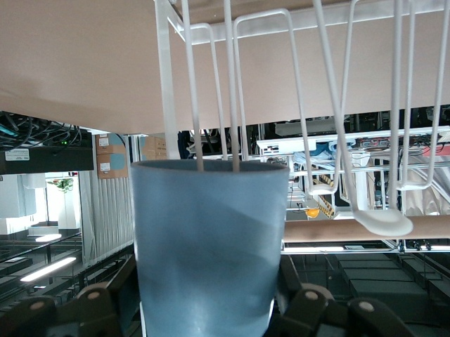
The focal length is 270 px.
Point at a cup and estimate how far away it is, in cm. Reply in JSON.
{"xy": [209, 243], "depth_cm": 10.8}
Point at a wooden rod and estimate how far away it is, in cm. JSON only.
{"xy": [337, 229], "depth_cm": 16.3}
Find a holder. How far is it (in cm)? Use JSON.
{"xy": [295, 17], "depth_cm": 22.9}
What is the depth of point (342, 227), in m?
0.163
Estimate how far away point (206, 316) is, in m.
0.112
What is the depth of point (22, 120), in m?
0.539
